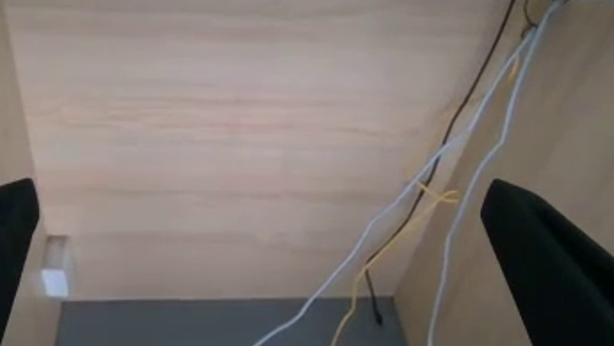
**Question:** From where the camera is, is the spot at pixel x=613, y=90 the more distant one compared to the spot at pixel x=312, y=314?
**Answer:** no

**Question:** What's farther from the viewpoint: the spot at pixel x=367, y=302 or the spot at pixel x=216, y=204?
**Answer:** the spot at pixel x=367, y=302

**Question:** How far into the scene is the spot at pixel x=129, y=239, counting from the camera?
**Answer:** approx. 115.2 cm

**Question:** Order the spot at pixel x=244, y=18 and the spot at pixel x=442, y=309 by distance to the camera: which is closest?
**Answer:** the spot at pixel x=244, y=18

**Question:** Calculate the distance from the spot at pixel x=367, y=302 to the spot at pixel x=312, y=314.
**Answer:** approx. 14.1 cm

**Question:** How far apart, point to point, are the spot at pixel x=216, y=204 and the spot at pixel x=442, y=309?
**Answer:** approx. 50.4 cm

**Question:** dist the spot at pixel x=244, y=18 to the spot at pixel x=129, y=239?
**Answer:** approx. 51.4 cm

